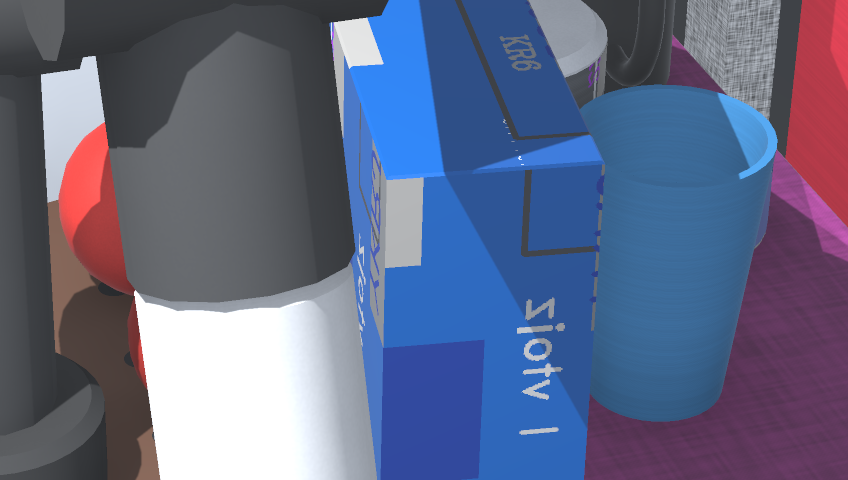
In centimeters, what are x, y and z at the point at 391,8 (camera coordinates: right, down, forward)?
(-1.0, -6.8, 84.5)

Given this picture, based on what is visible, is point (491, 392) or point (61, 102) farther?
point (61, 102)

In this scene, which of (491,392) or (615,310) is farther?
(615,310)

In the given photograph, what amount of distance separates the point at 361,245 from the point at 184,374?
1.011ft

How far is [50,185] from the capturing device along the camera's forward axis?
1.063m

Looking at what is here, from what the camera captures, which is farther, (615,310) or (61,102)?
(61,102)

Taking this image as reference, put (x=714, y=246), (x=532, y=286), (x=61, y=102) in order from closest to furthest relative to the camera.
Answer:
(x=532, y=286) → (x=714, y=246) → (x=61, y=102)

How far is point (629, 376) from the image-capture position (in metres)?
0.948

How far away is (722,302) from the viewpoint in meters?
0.934

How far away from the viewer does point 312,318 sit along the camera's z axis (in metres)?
0.509

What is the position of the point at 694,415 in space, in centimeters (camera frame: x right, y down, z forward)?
(9.1, 5.9, 96.1)

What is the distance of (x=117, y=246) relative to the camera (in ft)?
3.209

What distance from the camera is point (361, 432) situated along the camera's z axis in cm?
52.4

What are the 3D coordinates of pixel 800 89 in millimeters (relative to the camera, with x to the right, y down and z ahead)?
(215, -86, 1632)

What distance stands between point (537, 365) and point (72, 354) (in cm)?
23.4

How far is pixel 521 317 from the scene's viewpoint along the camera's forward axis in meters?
0.794

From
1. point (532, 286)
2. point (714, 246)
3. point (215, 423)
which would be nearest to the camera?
point (215, 423)

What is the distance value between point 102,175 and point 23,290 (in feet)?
0.411

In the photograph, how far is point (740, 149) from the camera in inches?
37.28

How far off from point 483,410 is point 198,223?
319 millimetres

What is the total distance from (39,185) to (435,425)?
0.142 metres

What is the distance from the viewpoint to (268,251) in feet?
1.644

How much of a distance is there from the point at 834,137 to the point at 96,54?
3.755 feet
